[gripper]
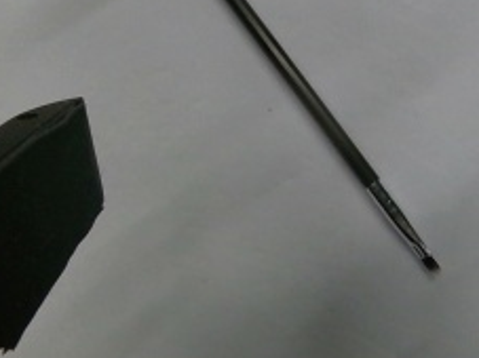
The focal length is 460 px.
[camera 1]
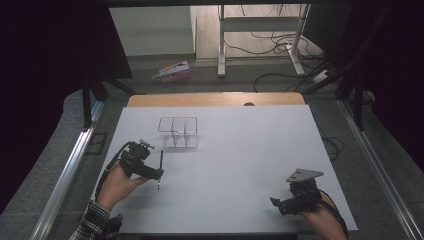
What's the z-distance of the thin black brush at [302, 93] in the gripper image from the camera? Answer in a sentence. It's 15.3 cm away.
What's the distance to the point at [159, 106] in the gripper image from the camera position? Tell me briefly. Close to 15.9 cm.
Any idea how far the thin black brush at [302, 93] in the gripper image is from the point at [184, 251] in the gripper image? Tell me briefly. approx 6.6 cm
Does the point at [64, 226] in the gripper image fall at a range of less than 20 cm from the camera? yes
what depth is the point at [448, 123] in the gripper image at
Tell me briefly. Around 14.9 cm.
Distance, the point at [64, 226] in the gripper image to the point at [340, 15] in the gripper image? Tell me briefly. Estimated: 11.5 cm.
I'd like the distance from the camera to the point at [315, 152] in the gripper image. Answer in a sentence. The depth is 15.3 cm.
